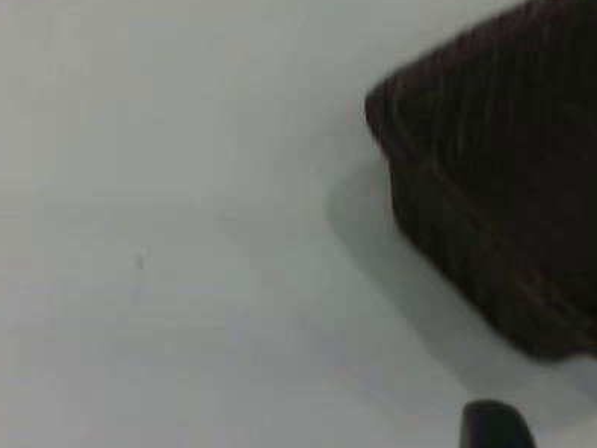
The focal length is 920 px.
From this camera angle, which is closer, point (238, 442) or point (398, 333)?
point (238, 442)

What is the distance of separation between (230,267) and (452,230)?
5.66 inches

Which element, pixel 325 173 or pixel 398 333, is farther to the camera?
pixel 325 173

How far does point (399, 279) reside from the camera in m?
0.54

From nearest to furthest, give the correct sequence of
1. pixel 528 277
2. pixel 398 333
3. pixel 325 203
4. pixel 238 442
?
pixel 528 277 → pixel 238 442 → pixel 398 333 → pixel 325 203

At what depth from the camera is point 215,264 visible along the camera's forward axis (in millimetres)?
537

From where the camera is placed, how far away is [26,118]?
590 millimetres

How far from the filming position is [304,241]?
0.55m

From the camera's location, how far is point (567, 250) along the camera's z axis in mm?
540

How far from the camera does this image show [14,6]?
0.64 m

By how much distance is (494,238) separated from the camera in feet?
1.44

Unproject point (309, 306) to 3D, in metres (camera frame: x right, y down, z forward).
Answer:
(0.006, 0.047, 0.524)

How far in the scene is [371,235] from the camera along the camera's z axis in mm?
554

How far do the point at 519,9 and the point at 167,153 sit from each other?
0.746 feet

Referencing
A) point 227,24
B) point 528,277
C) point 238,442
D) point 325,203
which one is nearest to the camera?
point 528,277

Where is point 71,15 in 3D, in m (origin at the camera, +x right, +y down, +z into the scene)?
(-0.153, -0.141, 0.642)

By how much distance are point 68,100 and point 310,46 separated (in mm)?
165

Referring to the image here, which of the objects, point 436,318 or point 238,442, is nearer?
point 238,442

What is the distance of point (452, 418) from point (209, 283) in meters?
0.16

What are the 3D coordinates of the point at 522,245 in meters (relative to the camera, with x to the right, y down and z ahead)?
(0.132, 0.013, 0.542)

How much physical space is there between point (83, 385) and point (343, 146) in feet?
0.72

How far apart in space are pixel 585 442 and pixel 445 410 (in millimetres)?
76

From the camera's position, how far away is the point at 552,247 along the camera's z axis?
1.779ft
